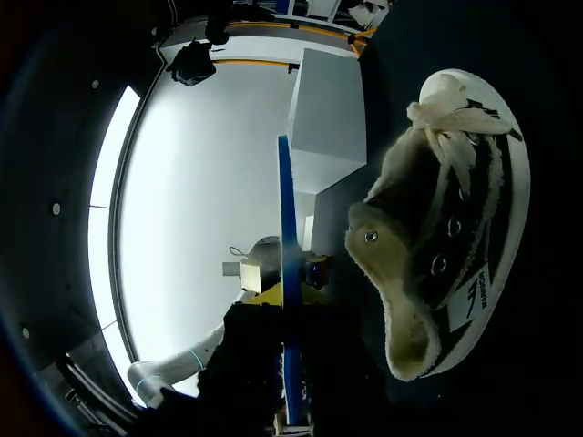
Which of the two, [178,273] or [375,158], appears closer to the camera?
[375,158]

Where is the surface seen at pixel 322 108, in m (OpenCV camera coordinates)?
(0.053, -0.203, 0.318)

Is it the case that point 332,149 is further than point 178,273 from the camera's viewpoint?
No

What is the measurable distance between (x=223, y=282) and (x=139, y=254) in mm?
921

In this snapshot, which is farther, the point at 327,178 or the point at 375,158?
the point at 327,178

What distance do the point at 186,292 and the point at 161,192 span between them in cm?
93.8

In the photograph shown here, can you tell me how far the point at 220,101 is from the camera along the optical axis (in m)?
1.531

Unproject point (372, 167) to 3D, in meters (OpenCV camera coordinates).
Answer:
(0.136, -0.085, 0.306)

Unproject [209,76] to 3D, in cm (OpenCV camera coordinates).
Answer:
(-59.9, -100.0, 99.1)

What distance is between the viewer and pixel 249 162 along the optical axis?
1.553m

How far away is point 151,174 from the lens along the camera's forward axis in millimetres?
1434

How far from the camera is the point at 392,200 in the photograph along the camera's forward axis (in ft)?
0.270

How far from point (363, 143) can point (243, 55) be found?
88.79 inches

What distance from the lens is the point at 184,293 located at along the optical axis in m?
1.442

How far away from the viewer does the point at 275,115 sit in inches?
62.62

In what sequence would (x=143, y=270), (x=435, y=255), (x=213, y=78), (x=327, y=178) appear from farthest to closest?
(x=213, y=78) > (x=143, y=270) > (x=327, y=178) > (x=435, y=255)

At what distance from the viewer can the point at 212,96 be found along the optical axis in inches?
59.98

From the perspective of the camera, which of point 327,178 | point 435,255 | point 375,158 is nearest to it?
point 435,255

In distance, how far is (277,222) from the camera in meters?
1.574

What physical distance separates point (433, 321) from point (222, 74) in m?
2.321

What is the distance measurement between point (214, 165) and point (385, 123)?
1.532 metres

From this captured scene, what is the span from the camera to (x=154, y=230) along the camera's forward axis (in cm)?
142.6

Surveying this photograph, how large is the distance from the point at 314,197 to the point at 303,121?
130.8cm
